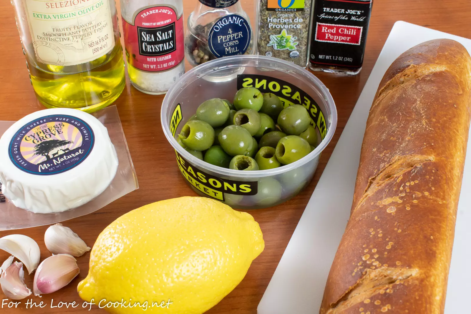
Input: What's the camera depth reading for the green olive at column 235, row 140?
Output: 46.8 cm
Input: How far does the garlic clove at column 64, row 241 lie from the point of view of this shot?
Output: 44.9 cm
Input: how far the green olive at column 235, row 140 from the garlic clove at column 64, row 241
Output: 12.3 cm
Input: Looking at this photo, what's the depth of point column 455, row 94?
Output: 49.3 cm
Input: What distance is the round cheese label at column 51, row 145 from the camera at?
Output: 47.4 cm
